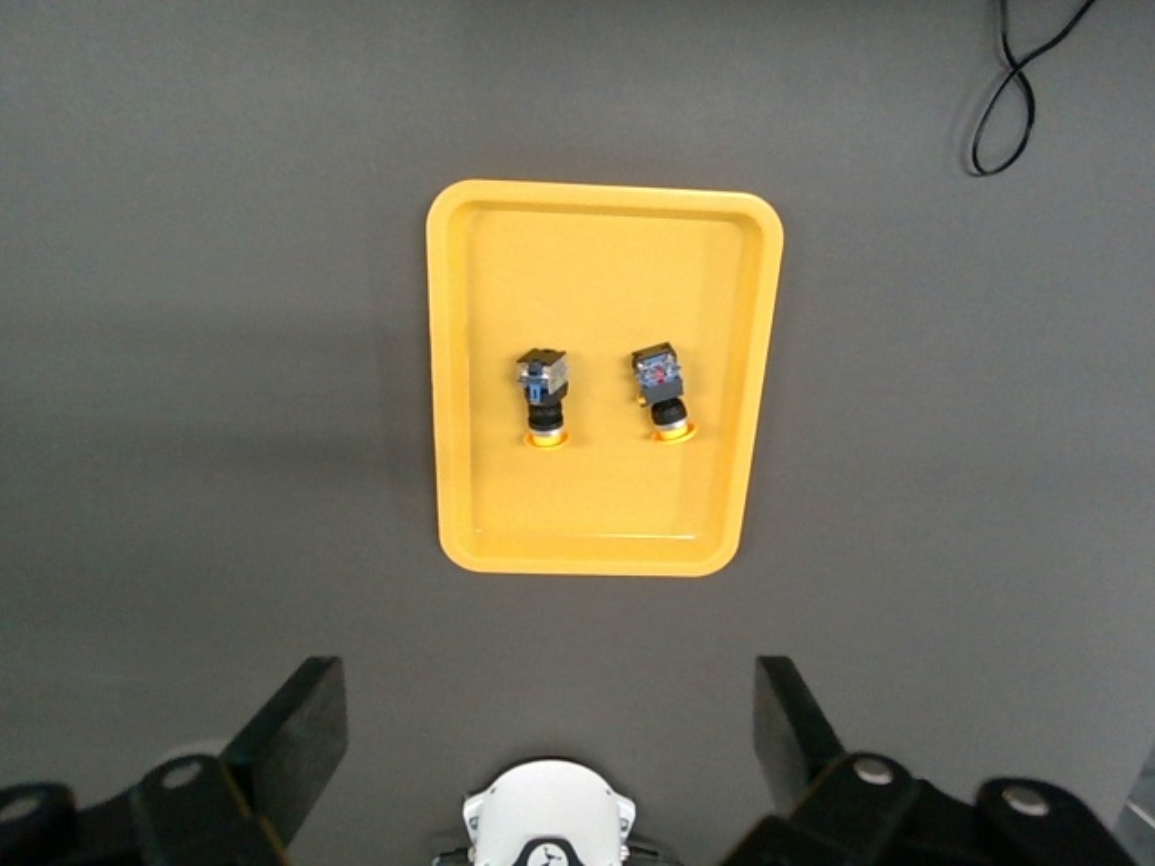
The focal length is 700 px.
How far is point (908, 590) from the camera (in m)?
0.68
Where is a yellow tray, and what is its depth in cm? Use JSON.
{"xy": [591, 271], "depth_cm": 55.3}
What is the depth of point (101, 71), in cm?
49.0
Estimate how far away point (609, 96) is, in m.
0.51
